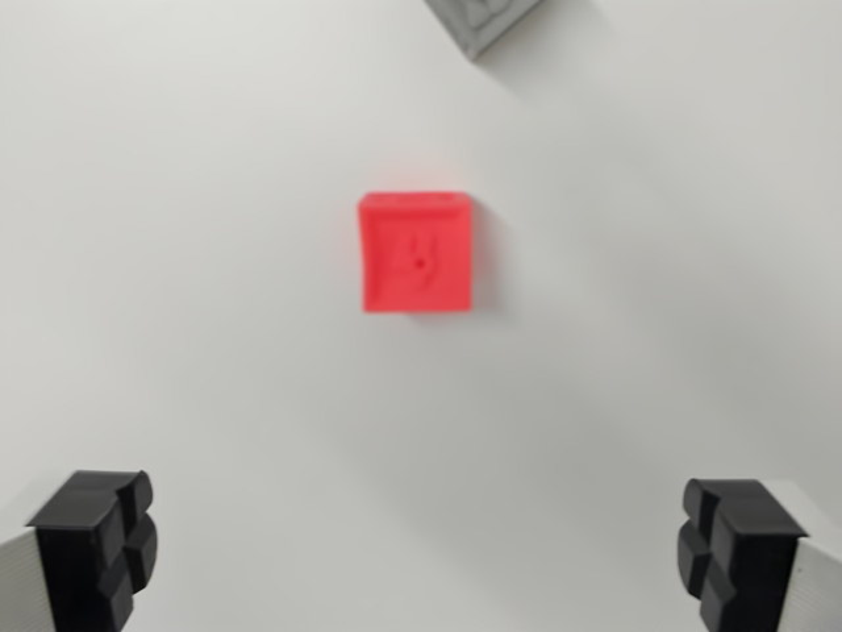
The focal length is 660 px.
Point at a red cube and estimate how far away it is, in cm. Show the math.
Location: (416, 233)
Opposite edges: (363, 252), (471, 252)
Size in the image = 471 - 363 = 108 px
Physical size: about 5.2 cm
Depth = focal length * physical size / size in the image = 660 * 5.2 / 108 = 31.8 cm
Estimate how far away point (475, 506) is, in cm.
41.4
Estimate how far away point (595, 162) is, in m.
0.357
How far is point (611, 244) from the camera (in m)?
0.369
